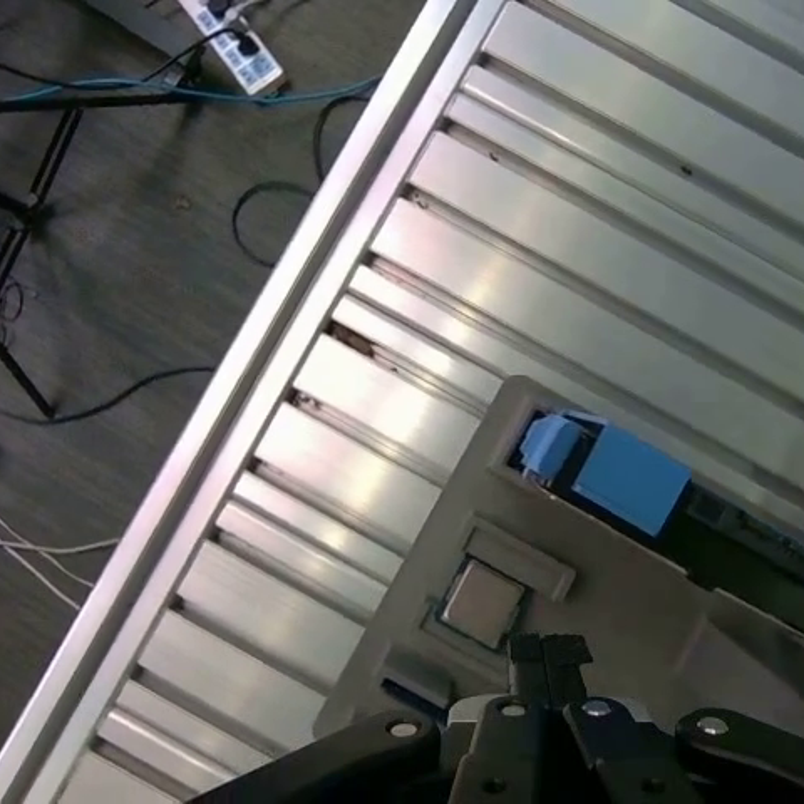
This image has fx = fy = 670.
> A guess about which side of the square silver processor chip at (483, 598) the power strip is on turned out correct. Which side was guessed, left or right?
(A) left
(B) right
(A) left
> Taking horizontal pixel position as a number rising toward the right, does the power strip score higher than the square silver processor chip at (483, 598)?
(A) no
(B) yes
(A) no
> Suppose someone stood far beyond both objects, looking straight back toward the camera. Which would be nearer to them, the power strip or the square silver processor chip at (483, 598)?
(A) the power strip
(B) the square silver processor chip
(A) the power strip
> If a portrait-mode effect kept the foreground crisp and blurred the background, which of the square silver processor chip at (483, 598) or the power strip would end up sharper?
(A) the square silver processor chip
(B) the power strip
(A) the square silver processor chip
